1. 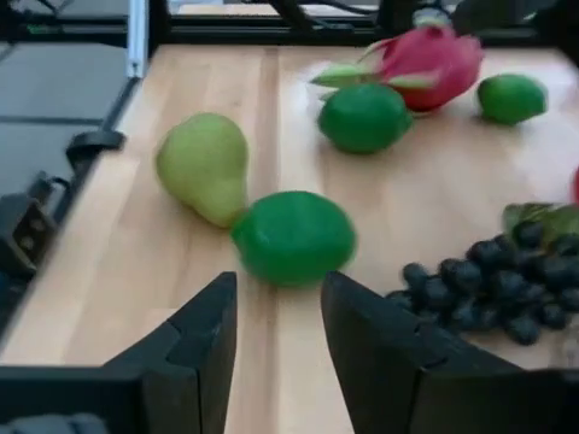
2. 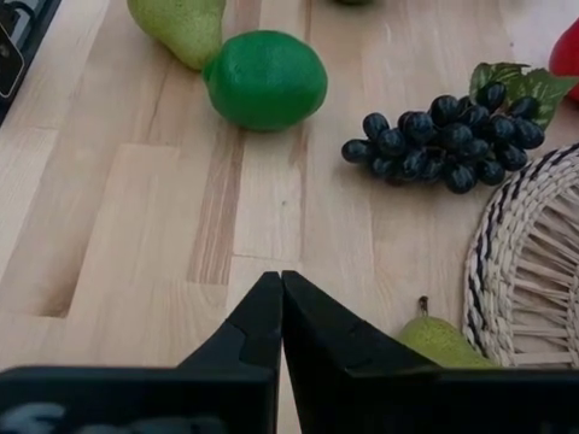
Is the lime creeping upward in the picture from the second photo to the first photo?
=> no
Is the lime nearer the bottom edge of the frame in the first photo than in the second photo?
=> yes
